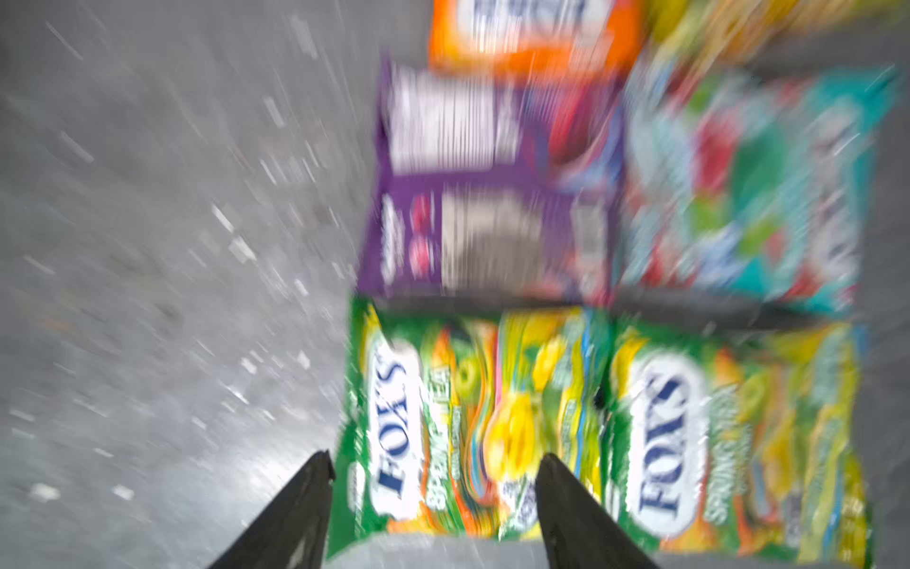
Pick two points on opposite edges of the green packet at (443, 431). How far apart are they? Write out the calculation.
Real size ≈ 14.6 cm
Opposite edges: (343, 427), (599, 438)
Size in pixels = sqrt((599 - 343)^2 + (438 - 427)^2) = 256 px
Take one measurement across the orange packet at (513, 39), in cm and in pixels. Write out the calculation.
Real size ≈ 13.0 cm
Opposite edges: (429, 39), (642, 39)
Size in pixels = 642 - 429 = 213 px
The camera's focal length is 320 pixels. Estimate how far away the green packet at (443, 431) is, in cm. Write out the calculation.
Depth = focal length * real size / size in pixels = 320 * 14.6 / 256 = 18.2 cm
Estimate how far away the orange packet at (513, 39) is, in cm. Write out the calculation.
Depth = focal length * real size / size in pixels = 320 * 13.0 / 213 = 19.5 cm
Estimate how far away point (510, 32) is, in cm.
19.1
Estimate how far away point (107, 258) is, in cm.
20.8
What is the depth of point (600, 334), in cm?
18.5
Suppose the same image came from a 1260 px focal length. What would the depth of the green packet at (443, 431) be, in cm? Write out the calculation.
Depth = focal length * real size / size in pixels = 1260 * 14.6 / 256 = 71.9 cm
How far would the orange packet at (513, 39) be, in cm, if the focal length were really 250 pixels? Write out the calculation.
Depth = focal length * real size / size in pixels = 250 * 13.0 / 213 = 15.3 cm
